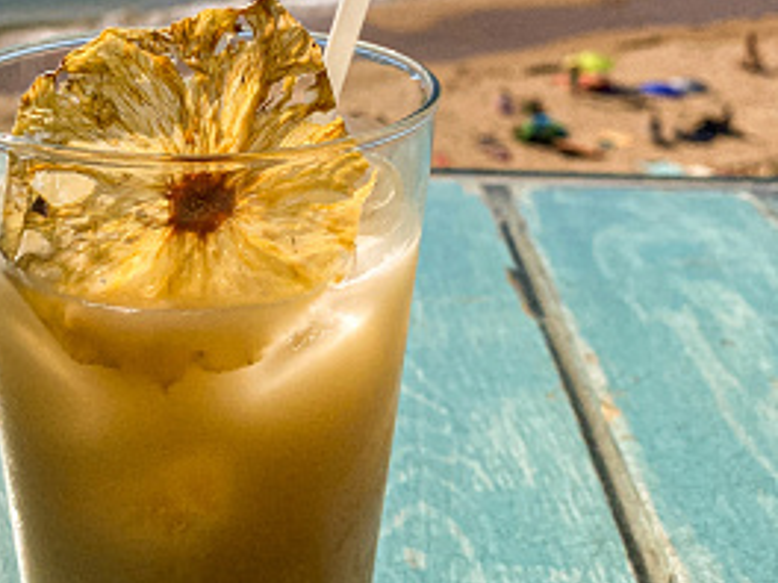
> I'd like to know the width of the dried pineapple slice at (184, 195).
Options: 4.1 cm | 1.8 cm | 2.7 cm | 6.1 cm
6.1 cm
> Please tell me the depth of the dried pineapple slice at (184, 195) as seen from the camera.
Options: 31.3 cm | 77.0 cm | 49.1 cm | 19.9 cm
31.3 cm
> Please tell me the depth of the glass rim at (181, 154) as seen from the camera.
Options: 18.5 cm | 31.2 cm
31.2 cm
